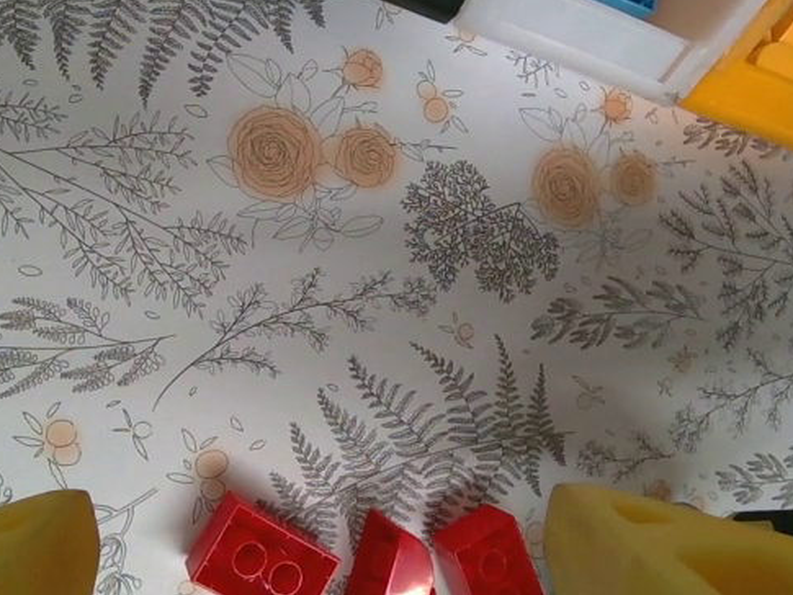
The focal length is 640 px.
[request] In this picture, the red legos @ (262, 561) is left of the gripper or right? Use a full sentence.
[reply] Relative to the gripper, the red legos @ (262, 561) is on the left.
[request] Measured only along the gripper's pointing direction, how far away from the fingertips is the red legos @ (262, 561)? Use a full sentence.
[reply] The gripper's remaining advance to be level with the red legos @ (262, 561) is 9.6 centimetres.
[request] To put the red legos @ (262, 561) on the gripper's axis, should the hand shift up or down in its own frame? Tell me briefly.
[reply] Move the gripper down.
